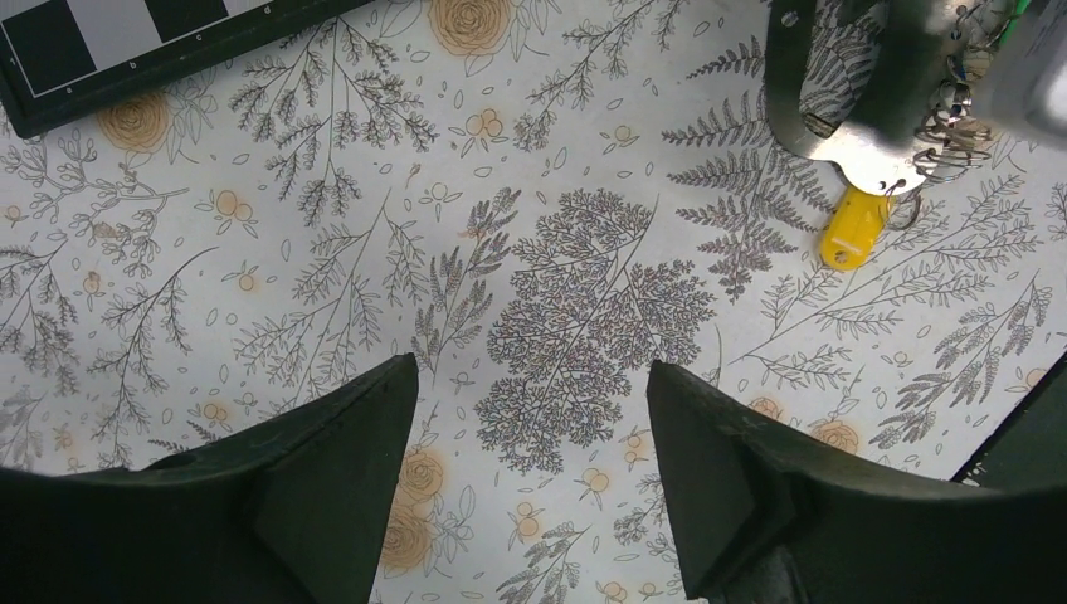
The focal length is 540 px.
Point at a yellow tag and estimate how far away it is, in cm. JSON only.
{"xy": [857, 223], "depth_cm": 25.6}
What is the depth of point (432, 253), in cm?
27.8
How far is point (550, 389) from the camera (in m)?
0.286
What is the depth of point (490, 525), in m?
0.302
